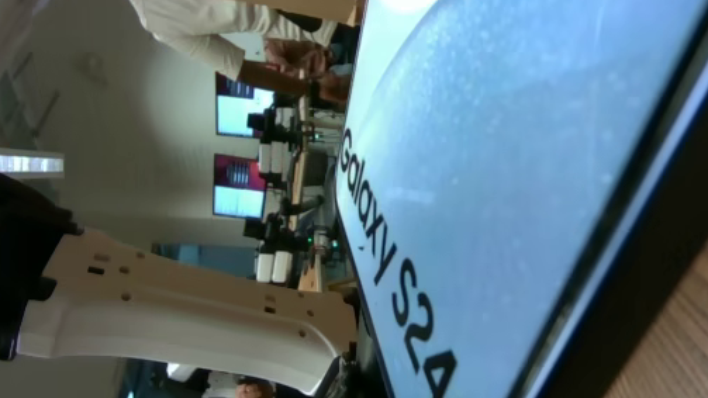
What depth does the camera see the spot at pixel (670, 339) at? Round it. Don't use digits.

Twenty-five centimetres

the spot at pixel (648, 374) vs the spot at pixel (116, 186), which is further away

The spot at pixel (116, 186)

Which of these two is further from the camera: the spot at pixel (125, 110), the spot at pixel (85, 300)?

The spot at pixel (125, 110)

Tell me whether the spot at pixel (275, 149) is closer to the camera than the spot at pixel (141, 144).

Yes

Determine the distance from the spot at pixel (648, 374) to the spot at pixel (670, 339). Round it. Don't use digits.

Three centimetres

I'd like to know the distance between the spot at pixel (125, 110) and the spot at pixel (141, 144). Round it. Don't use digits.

Twenty-nine centimetres

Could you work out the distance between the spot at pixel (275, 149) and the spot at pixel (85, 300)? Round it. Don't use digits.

Two hundred seventy-two centimetres

